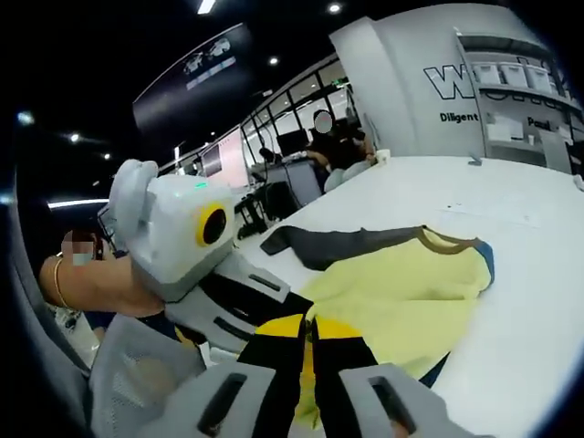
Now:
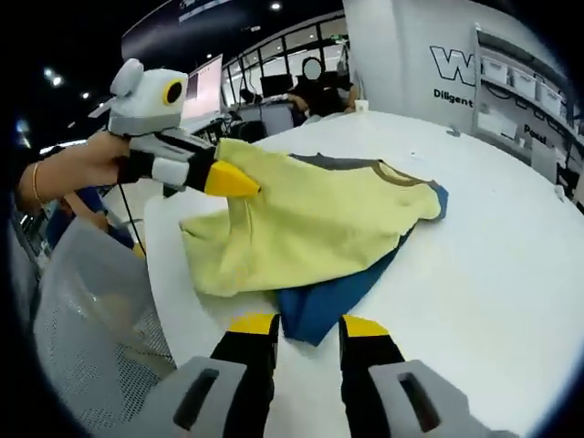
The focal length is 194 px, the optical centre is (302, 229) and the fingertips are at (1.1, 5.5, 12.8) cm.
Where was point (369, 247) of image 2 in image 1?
[435, 346]
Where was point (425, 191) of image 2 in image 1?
[473, 256]
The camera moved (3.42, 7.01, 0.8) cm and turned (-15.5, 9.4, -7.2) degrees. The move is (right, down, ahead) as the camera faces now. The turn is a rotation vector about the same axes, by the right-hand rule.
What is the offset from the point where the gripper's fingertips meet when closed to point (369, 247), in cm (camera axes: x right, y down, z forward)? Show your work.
Match in image 1: (435, 346)
Lens distortion: too large to triangulate
Depth by eye ≈ 18.0 cm
Right of the camera ≈ 6.5 cm
Down from the camera ≈ 1.8 cm
From the fingertips = (right, down, depth) − fingertips = (6.5, 1.8, 18.0) − (1.1, 5.5, 12.8) = (5.4, -3.7, 5.2) cm
Between the fingers? no
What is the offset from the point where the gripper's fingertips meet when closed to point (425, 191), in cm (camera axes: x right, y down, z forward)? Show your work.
Match in image 1: (473, 256)
Lens distortion: too large to triangulate
Depth by eye ≈ 25.4 cm
Right of the camera ≈ 19.2 cm
Down from the camera ≈ -5.9 cm
From the fingertips = (right, down, depth) − fingertips = (19.2, -5.9, 25.4) − (1.1, 5.5, 12.8) = (18.1, -11.4, 12.6) cm
Between the fingers? no
